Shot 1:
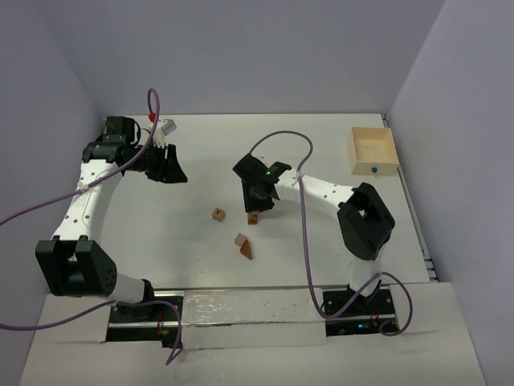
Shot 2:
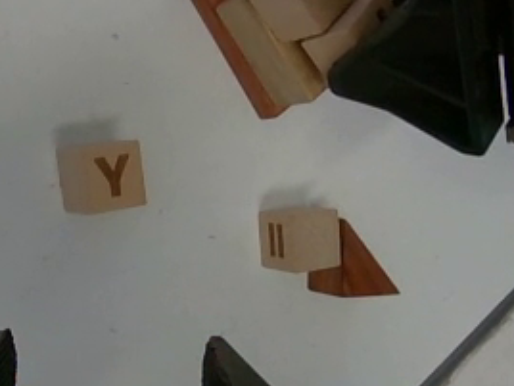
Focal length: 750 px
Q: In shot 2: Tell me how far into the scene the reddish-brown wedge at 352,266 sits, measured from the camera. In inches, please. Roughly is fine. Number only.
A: 16
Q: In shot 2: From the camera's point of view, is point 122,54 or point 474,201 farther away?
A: point 474,201
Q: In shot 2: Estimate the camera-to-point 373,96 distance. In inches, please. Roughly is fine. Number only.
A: 13
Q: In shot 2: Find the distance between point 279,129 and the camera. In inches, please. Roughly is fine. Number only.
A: 16
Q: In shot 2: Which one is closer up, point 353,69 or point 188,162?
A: point 353,69
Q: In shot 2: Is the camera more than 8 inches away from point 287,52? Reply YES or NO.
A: YES
